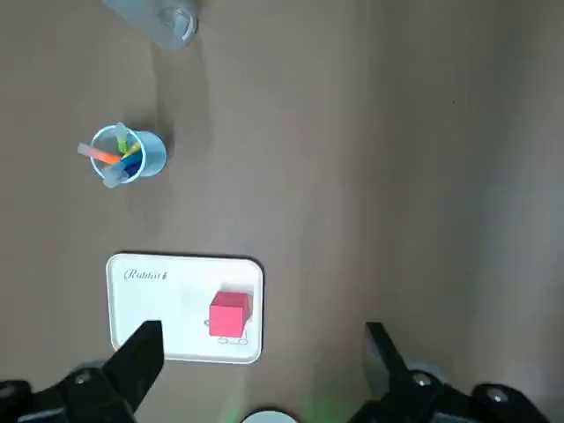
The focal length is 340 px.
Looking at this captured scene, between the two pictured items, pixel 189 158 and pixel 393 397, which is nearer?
pixel 393 397

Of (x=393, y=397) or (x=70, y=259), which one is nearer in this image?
(x=393, y=397)

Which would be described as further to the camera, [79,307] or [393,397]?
[79,307]

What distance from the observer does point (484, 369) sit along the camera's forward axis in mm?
679

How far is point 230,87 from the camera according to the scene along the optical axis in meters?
0.60

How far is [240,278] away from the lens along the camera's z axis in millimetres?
662

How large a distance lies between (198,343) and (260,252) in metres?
0.23

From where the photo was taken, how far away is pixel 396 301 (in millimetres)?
660

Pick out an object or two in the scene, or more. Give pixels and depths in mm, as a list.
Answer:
- red foam block (230, 312): 610 mm

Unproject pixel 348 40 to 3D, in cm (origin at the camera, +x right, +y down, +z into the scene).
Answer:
(11.0, -29.7, 57.5)

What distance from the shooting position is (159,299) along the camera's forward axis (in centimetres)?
67.8

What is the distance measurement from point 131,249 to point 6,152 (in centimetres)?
29.2

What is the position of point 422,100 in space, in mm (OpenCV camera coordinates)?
(241, -200, 589)

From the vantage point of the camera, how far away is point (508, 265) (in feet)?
2.09

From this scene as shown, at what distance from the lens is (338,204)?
0.63m

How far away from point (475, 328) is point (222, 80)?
2.188 feet

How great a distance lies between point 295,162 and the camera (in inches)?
24.33

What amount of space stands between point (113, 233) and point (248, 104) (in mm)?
357
